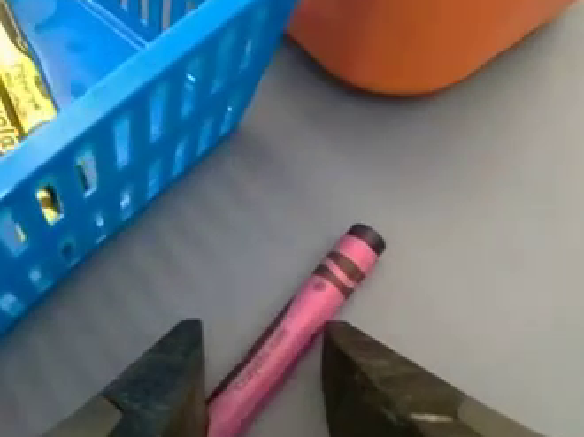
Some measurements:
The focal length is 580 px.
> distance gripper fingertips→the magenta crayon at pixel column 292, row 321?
1.1cm
